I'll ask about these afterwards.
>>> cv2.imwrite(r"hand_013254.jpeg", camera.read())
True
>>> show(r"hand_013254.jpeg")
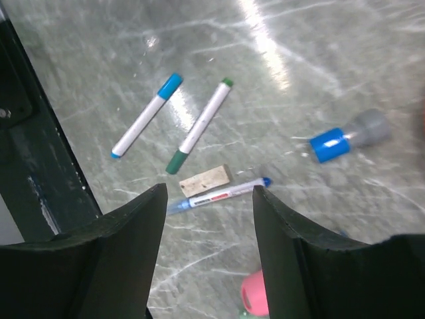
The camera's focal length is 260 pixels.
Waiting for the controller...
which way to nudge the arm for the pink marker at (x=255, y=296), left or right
Right.
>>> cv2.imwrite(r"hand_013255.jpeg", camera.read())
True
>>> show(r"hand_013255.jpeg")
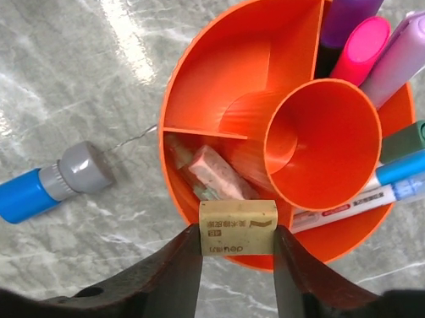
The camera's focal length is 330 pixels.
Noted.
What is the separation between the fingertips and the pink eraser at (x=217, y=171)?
6.4 cm.
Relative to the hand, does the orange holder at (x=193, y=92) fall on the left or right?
Left.
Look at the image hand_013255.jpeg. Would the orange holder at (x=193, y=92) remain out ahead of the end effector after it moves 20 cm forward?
No.
